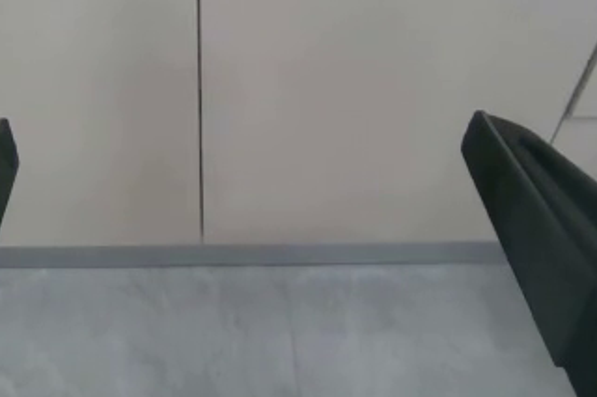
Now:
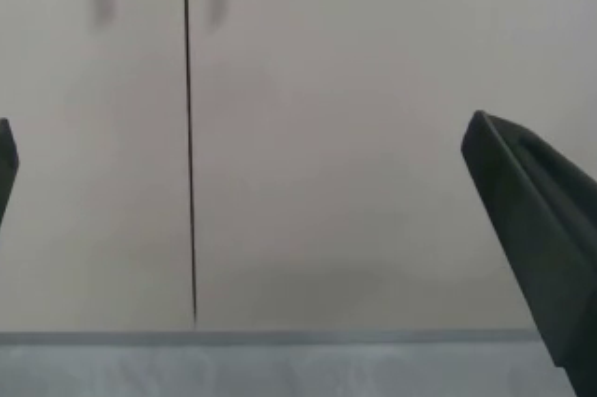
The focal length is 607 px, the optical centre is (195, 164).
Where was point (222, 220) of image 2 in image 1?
[226, 134]
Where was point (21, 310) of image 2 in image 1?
[46, 228]
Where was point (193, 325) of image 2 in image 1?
[200, 239]
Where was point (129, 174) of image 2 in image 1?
[147, 88]
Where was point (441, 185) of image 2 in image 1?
[412, 100]
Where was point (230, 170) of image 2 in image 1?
[232, 85]
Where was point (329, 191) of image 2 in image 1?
[317, 105]
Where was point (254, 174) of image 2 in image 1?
[253, 89]
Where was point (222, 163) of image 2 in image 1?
[226, 78]
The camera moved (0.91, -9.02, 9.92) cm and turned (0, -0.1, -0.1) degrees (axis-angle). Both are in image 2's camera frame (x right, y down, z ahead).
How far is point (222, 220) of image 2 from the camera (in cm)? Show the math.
In image 1: (226, 134)
Lens distortion: small
Corrected for the turn = (226, 134) rotated by (0, 0.1, 0.1) degrees = (227, 134)
Parallax in y = 134 − 220 = -86 px
Pixels from centre = 134 − 164 = -30 px
Depth = (focal length × move down − pixels from centre × move ahead) / parallax = (607 × (-9.02) − (-30) × 9.92) / (-86) = (-5475.14 − (-297.6)) / (-86) = -5177.54 / (-86) = 60.2 cm
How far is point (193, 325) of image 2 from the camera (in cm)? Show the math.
In image 1: (200, 239)
Lens distortion: small
Corrected for the turn = (200, 239) rotated by (0, 0.1, 0.1) degrees = (201, 239)
Parallax in y = 239 − 325 = -86 px
Pixels from centre = 239 − 164 = 75 px
Depth = (focal length × move down − pixels from centre × move ahead) / parallax = (607 × (-9.02) − 75 × 9.92) / (-86) = (-5475.14 − 744) / (-86) = -6219.14 / (-86) = 72.3 cm
